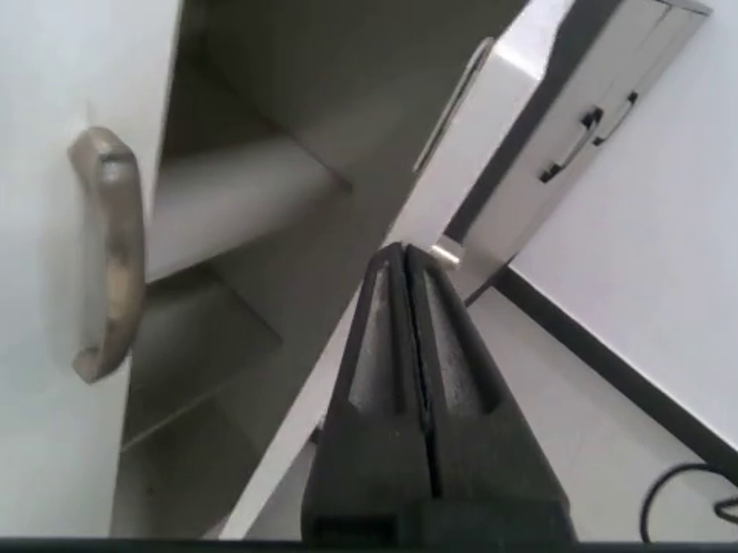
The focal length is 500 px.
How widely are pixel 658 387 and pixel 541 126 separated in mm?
872

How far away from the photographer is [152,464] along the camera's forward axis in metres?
0.654

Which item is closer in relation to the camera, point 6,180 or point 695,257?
point 6,180

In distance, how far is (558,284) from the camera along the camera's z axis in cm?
115.5

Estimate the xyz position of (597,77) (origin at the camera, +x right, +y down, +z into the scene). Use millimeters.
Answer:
(235, -206, 523)

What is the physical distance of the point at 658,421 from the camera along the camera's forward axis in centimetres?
112.3

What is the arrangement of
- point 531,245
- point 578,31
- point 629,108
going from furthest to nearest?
point 531,245, point 629,108, point 578,31

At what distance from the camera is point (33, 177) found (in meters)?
0.102

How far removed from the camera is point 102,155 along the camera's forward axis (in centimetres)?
11.0

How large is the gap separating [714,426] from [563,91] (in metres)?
0.952

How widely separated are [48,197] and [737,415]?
49.78 inches

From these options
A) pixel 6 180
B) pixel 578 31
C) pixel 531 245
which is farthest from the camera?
pixel 531 245

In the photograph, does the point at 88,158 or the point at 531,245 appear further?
the point at 531,245

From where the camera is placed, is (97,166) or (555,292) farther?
(555,292)

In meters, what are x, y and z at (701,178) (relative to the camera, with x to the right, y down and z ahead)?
(0.598, -0.176, 0.908)

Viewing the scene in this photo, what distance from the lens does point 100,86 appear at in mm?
109

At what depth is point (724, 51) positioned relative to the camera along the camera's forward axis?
2.694 ft

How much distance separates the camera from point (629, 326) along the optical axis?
109.3 cm

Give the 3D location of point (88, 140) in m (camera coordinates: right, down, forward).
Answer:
(-0.061, -0.030, 0.108)

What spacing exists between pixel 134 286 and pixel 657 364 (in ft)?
3.886

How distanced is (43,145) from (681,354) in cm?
119.8

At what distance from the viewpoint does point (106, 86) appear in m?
0.110

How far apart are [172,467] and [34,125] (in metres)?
0.650
